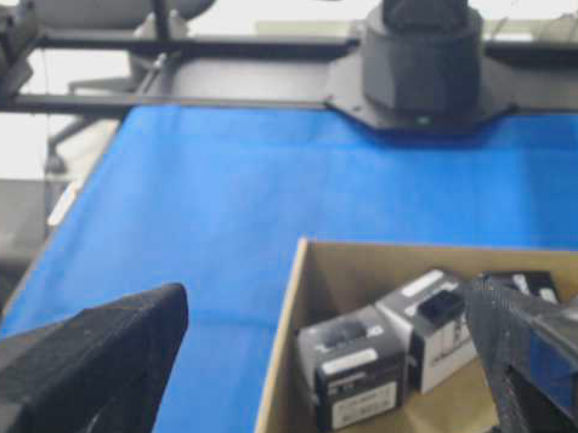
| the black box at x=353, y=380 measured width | 7.0 centimetres. |
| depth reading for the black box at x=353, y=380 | 47.8 centimetres. |
